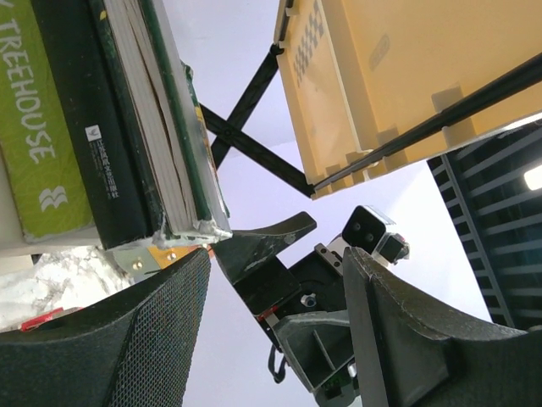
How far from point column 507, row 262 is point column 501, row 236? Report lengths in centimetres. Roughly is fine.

18 centimetres

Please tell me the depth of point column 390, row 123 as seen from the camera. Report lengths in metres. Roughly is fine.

0.27 metres

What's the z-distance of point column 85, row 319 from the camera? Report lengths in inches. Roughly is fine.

3 inches

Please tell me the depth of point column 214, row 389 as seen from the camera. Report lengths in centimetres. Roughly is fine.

97 centimetres

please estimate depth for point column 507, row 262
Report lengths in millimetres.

2491 millimetres

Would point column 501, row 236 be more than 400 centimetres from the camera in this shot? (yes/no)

no

